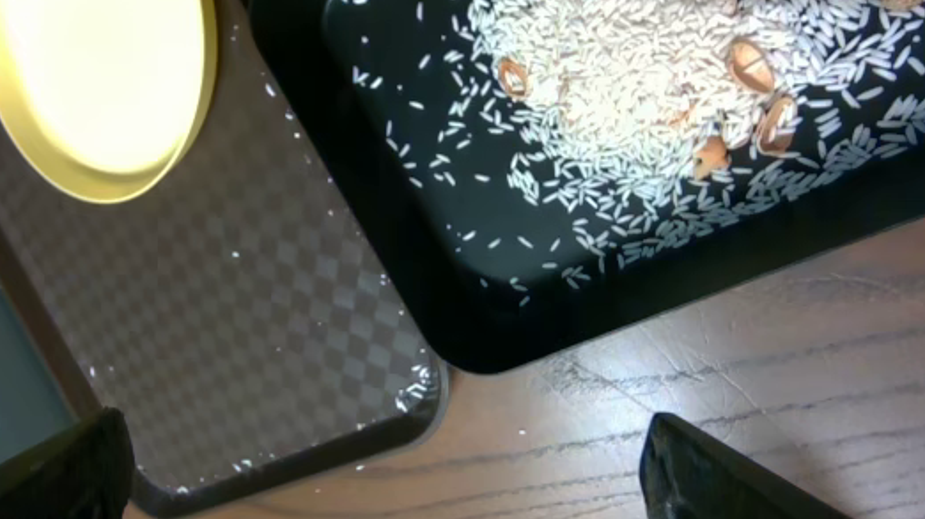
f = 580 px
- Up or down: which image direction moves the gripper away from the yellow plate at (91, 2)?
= down
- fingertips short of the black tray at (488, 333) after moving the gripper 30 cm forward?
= no
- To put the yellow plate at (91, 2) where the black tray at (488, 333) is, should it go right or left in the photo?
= right
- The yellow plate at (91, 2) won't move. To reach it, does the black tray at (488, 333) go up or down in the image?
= up
